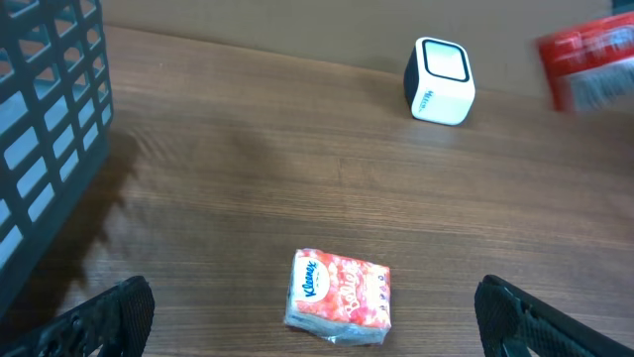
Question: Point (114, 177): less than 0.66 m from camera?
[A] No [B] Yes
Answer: B

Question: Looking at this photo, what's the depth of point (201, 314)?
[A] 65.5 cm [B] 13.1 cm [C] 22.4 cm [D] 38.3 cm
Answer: C

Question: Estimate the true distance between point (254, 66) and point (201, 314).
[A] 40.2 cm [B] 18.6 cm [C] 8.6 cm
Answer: A

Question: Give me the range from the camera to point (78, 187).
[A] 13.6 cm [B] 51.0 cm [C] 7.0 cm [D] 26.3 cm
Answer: D

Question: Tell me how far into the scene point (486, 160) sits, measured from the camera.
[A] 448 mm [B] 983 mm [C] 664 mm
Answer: A

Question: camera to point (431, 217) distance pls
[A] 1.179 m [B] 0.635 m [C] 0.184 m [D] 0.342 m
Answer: D

